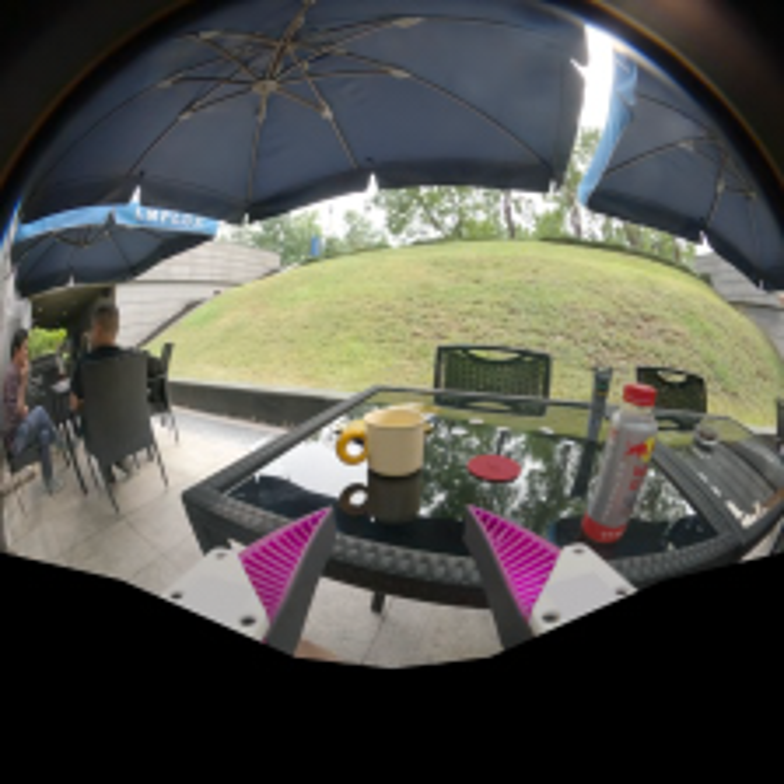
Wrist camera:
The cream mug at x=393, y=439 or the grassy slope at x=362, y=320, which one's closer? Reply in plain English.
Comparing how far the grassy slope at x=362, y=320 and the cream mug at x=393, y=439 are from the camera, the nearer is the cream mug.
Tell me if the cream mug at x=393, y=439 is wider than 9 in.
no
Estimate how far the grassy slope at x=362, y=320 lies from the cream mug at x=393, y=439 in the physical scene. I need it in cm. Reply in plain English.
The straight-line distance between the cream mug at x=393, y=439 and the grassy slope at x=362, y=320 is 365.7 cm.
